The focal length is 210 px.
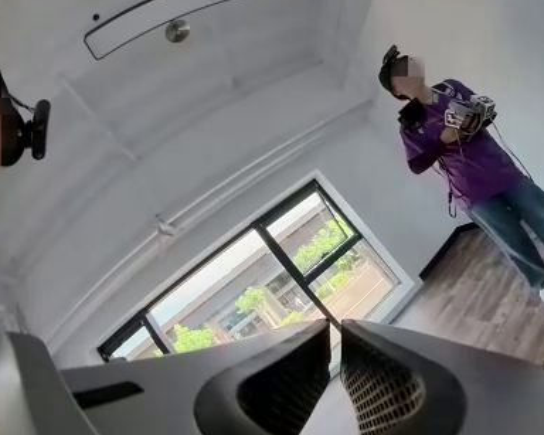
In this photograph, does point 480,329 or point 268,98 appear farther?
point 268,98

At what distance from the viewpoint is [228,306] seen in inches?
88.64

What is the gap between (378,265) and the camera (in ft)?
7.35

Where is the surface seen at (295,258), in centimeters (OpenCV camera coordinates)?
(25.1, 46.2, 236.9)

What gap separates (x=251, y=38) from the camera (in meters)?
1.96

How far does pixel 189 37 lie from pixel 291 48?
4.228ft

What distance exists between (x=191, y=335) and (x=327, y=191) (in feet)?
7.17

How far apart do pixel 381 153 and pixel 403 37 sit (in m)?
1.29

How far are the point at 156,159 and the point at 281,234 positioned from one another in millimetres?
1593

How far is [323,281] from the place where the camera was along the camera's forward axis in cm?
223.9

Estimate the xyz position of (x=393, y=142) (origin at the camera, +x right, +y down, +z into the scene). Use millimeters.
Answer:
(1422, -929, 2204)

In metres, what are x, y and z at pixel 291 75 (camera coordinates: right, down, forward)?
(0.165, -1.840, 2.493)

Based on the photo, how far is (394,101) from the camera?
1.83 metres

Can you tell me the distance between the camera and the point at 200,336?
2208 millimetres

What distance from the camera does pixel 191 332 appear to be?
2.22 metres

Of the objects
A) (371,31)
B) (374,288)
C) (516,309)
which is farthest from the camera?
(374,288)

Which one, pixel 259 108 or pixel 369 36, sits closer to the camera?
pixel 369 36

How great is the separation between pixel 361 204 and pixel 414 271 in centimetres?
93.0

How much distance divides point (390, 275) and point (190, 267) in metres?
2.19

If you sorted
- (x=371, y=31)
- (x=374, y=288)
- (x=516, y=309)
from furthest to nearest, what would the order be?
(x=374, y=288), (x=371, y=31), (x=516, y=309)

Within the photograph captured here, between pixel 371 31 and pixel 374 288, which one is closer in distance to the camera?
pixel 371 31

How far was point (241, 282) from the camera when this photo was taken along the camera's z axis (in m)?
2.29

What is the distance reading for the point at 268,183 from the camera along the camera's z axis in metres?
2.19
